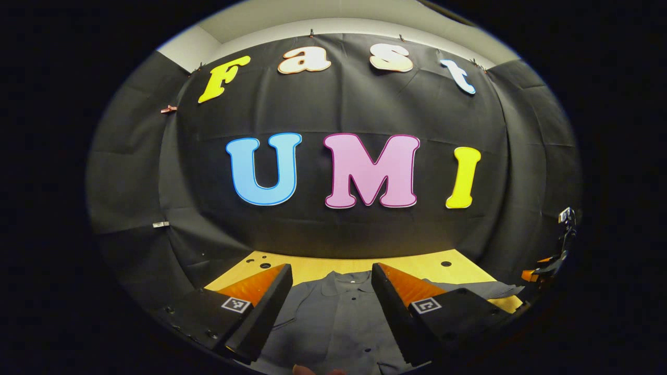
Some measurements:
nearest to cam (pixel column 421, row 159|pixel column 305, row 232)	Pixel column 421, row 159
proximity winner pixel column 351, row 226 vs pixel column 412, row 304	Pixel column 412, row 304
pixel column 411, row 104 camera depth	52.3cm
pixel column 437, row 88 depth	48.2cm
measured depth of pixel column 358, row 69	51.5cm
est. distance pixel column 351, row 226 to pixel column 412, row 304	62.8cm
